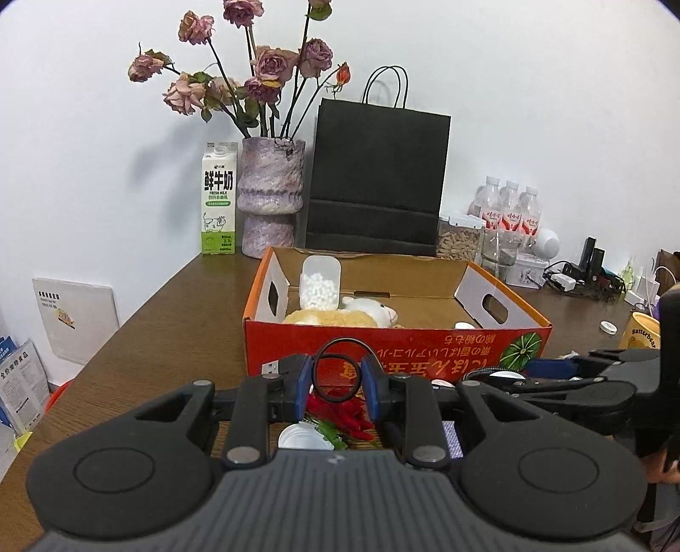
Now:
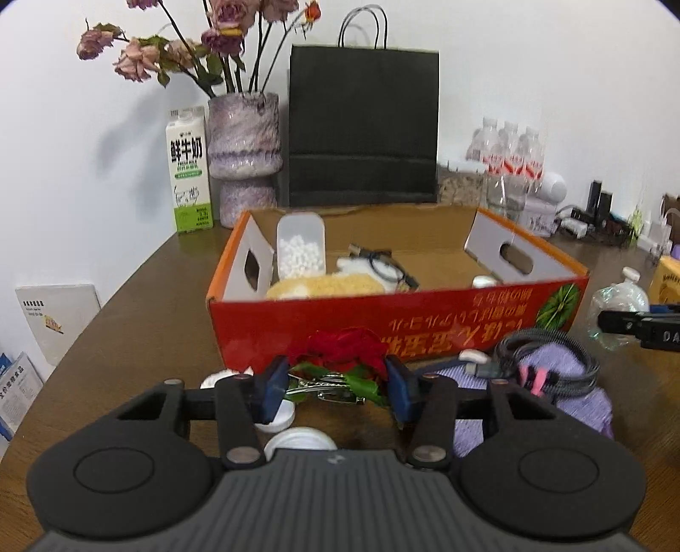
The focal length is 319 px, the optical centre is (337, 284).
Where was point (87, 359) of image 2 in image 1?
[123, 353]
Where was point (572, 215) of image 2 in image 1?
[563, 270]
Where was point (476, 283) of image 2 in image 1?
[457, 326]
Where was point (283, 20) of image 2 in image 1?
[316, 76]
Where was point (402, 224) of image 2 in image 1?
[401, 272]
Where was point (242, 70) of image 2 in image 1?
[276, 117]
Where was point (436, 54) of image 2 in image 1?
[448, 118]
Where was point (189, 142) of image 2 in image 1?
[222, 175]
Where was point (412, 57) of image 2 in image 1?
[426, 119]
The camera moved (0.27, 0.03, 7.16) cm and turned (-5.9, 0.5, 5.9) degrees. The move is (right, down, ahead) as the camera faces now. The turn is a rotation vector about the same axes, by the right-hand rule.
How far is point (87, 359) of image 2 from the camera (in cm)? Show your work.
In image 1: (123, 353)
Lens distortion: too large to triangulate
Estimated depth: about 23.0 cm
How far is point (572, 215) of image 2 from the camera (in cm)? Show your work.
In image 1: (563, 270)
Lens distortion: too large to triangulate
Estimated depth: about 66.6 cm
